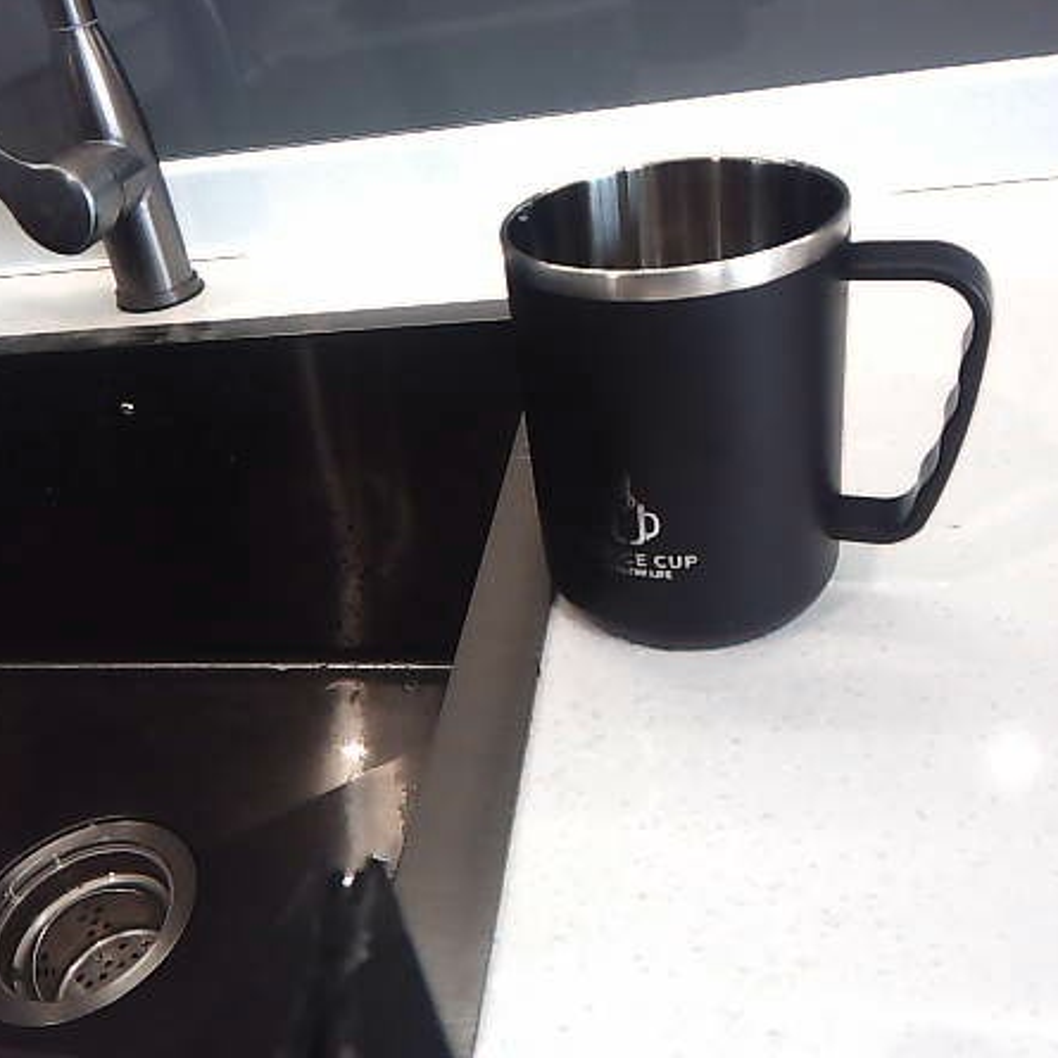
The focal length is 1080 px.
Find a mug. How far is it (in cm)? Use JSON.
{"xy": [690, 393], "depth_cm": 25.2}
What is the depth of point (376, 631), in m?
0.561
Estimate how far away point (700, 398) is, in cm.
25.2
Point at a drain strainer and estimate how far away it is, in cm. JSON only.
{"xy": [79, 918], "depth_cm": 45.3}
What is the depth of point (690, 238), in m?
0.301
